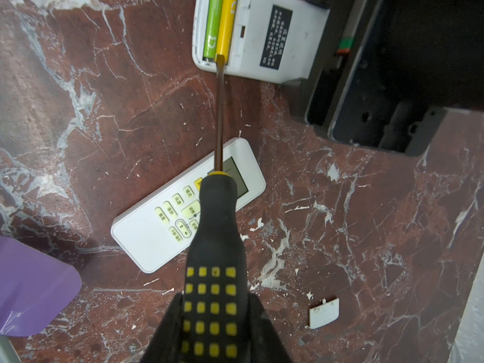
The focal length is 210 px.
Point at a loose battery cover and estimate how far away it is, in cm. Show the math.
Location: (323, 312)
Opposite edges: (323, 299), (325, 325)
Span in the image = sqrt((325 - 323)^2 + (325 - 299)^2) = 26 px
True span: about 3.8 cm
Distance = focal length * true span / span in the image = 210 * 3.8 / 26 = 30.7 cm
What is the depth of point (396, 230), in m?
0.303
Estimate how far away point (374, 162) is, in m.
0.255
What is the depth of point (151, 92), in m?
0.164
